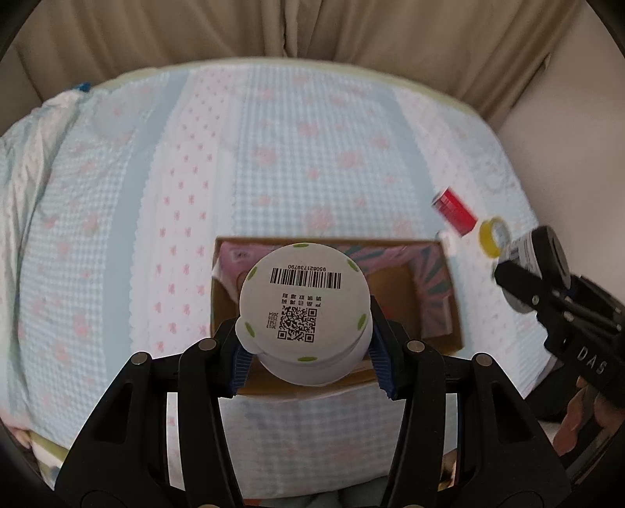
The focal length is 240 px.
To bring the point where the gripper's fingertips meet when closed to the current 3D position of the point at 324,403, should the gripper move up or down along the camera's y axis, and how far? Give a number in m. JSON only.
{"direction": "down", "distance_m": 0.195}

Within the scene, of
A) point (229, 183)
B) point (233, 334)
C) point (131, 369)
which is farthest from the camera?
point (229, 183)

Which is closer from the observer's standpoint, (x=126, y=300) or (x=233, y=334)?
(x=233, y=334)

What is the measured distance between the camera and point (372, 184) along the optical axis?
442mm

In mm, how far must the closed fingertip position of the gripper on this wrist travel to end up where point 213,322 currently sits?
141

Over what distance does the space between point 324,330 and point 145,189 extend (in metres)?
0.423

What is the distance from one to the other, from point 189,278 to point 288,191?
0.213m

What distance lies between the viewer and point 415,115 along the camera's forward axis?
0.560 metres

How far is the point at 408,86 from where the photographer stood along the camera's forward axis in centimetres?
62.4

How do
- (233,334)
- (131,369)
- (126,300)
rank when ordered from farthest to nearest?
1. (126,300)
2. (233,334)
3. (131,369)

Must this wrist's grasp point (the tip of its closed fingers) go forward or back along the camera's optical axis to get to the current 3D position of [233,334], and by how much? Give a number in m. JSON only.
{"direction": "back", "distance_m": 0.045}

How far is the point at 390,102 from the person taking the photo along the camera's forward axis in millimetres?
557

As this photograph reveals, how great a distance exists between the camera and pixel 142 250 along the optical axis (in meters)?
0.311

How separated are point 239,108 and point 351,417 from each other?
0.610 metres

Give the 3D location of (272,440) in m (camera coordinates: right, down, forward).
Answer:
(-0.058, 0.280, 0.248)

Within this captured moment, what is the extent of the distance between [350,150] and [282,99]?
0.668ft

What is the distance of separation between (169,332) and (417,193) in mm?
511

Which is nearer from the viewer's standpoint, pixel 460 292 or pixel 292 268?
pixel 292 268

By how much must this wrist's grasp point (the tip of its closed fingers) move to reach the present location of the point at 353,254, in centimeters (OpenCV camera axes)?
(5.3, -1.7, 18.1)

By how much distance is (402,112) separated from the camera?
55.1cm

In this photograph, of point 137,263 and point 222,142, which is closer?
point 137,263

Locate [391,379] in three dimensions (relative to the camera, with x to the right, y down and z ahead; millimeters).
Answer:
(25, 45, 66)

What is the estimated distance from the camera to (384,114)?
530 millimetres

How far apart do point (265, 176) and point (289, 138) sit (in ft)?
0.344

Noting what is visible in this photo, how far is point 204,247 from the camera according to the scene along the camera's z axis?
337mm

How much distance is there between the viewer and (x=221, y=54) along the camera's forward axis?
52.9 centimetres

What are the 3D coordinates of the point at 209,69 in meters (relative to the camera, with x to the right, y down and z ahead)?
(-0.280, -0.462, 0.484)
